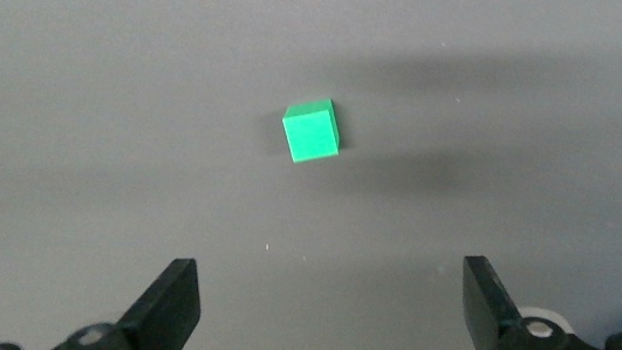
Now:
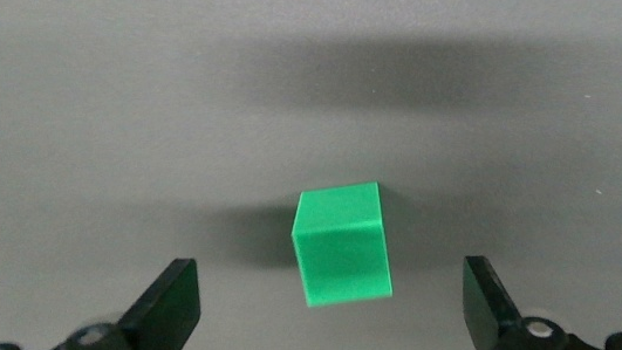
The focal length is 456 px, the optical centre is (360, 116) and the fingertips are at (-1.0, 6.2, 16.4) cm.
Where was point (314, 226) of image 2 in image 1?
[297, 114]
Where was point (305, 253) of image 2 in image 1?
[292, 130]
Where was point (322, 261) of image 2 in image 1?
[301, 136]
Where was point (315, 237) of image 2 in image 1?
[297, 120]
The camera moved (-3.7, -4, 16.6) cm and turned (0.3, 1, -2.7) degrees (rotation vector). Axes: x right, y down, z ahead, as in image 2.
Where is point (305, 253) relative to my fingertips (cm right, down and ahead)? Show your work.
Same point in image 1: (292, 130)
Lens distortion: small
Corrected for the turn = (292, 130) rotated by (-0.3, -1, 2.7) degrees = (283, 129)
Shift in y = 129 - 253 = -124 px
Pixels from centre = 129 - 116 = 13 px
Depth = (focal length * move down - pixels from centre * move ahead) / shift = (456 * (-4) - 13 * 16.6) / (-124) = (-1824 - 215.8) / (-124) = -2039.8 / (-124) = 16.4 cm
Right of the camera = (x - centre x) * depth / focal length = (305 - 360) * 16.4 / 456 = -2.0 cm
Down from the camera = (y - centre y) * depth / focal length = (253 - 116) * 16.4 / 456 = 4.9 cm
Offset = (right, down, depth) - fingertips = (-2.0, 4.9, 16.4) - (-1.0, 6.2, 16.4) = (-1.0, -1.3, 0.0) cm
Between the fingers? maybe
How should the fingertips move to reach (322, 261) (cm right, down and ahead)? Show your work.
Same point in image 1: (301, 136)
Lens distortion: small
Corrected for the turn = (301, 136) rotated by (-0.3, -1, 2.7) degrees = (292, 135)
Shift in y = 135 - 261 = -126 px
Pixels from centre = 135 - 116 = 19 px
Depth = (focal length * move down - pixels from centre * move ahead) / shift = (456 * (-4) - 19 * 16.6) / (-126) = (-1824 - 315.4) / (-126) = -2139.4 / (-126) = 17.0 cm
Right of the camera = (x - centre x) * depth / focal length = (322 - 360) * 17.0 / 456 = -1.4 cm
Down from the camera = (y - centre y) * depth / focal length = (261 - 116) * 17.0 / 456 = 5.4 cm
Offset = (right, down, depth) - fingertips = (-1.4, 5.4, 17.0) - (-1.0, 6.2, 16.4) = (-0.4, -0.8, 0.6) cm
Between the fingers? maybe
